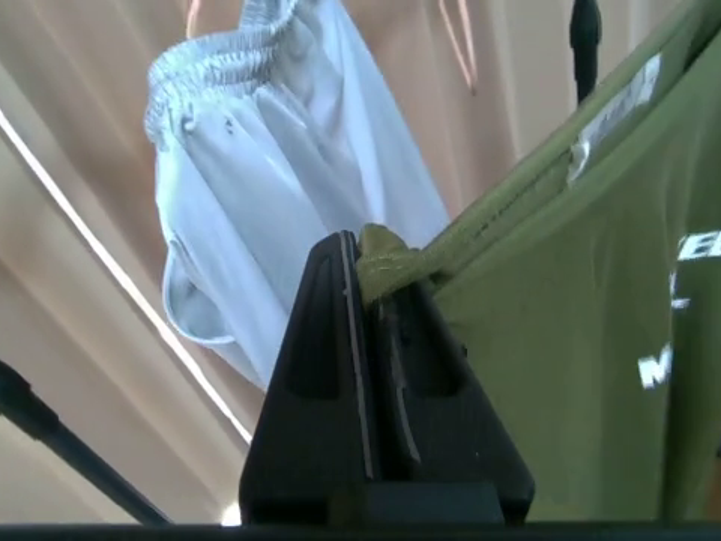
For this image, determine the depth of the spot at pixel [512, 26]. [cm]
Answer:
Around 84 cm
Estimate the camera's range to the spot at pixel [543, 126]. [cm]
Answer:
Around 98 cm
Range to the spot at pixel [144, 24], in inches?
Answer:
Around 22 in
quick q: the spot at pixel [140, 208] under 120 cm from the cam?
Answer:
Yes
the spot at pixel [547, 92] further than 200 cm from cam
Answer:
No
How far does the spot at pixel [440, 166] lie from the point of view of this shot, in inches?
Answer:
Around 35 in
